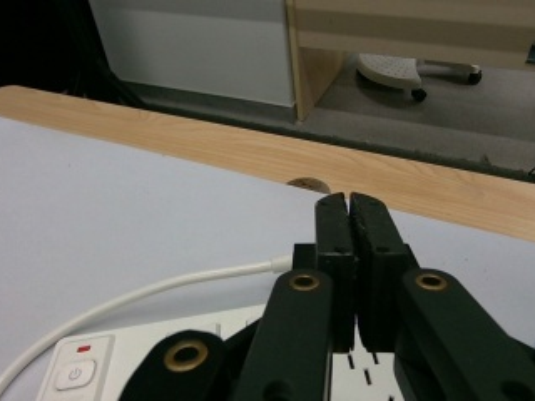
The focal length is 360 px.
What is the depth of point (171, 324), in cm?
20.3
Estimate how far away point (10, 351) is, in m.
0.22
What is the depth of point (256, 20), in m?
1.33
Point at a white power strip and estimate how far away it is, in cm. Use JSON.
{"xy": [97, 358], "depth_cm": 19.0}
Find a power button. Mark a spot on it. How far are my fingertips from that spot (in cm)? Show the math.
Where the fingertips would meet: pixel (344, 221), depth ≈ 11.2 cm
Power button: pixel (76, 373), depth ≈ 18.5 cm
Forward = object depth - fingertip depth = 18.5 - 11.2 = 7.3 cm
Right of the fingertips ≈ -13.1 cm
Down from the fingertips ≈ 8.2 cm
Total distance = √(forward² + right² + down²) = √(7.3² + (-13.1)² + 8.2²) = 17.1 cm
